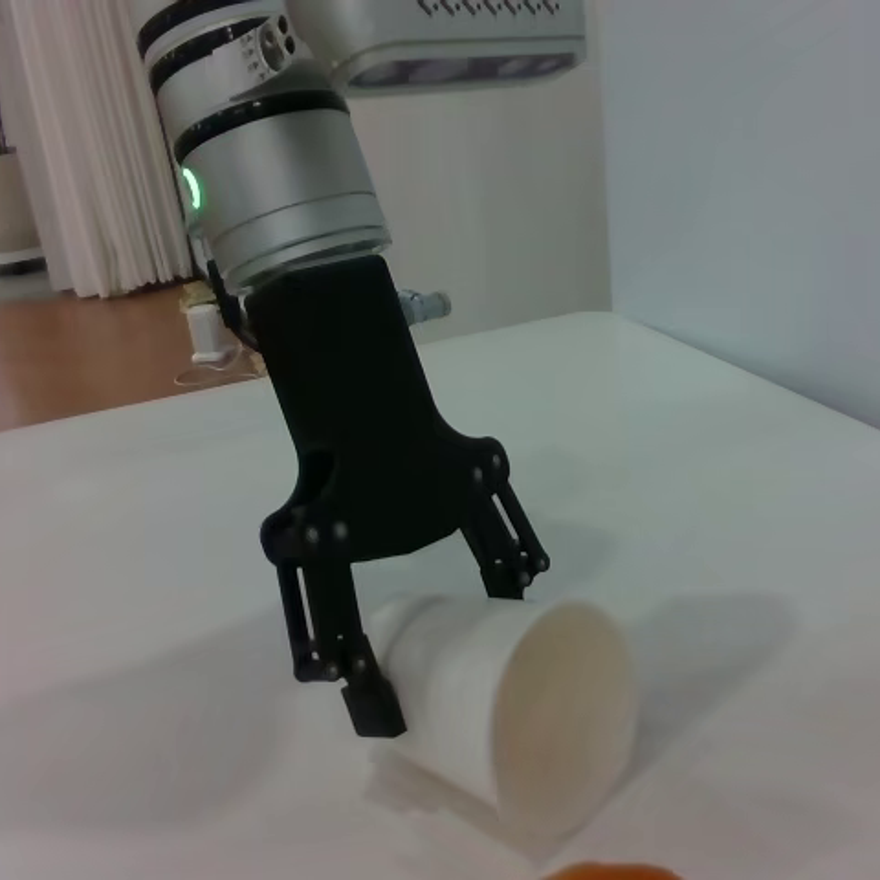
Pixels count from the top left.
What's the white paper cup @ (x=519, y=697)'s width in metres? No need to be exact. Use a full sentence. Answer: The physical width of the white paper cup @ (x=519, y=697) comes out to 0.06 m.
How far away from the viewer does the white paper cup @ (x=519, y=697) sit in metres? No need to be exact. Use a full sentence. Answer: The camera is separated from the white paper cup @ (x=519, y=697) by 0.34 m.
